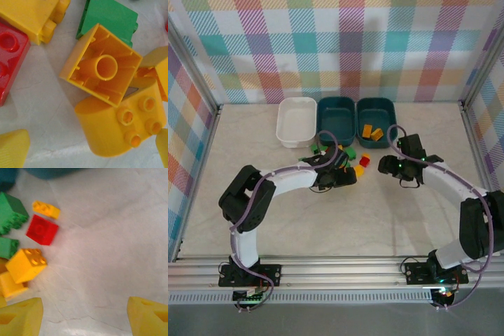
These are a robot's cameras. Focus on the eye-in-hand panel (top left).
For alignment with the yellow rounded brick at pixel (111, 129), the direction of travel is right.
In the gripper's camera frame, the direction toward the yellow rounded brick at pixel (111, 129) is up.
